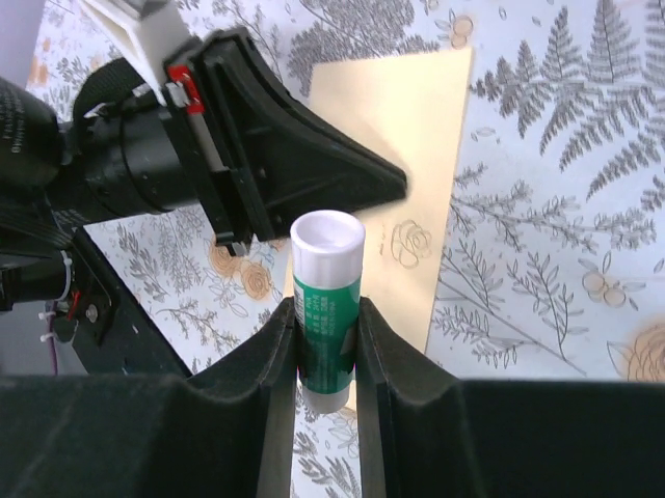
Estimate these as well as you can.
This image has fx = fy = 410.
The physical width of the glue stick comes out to 1.7 cm.
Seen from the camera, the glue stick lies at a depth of 10.5 cm.
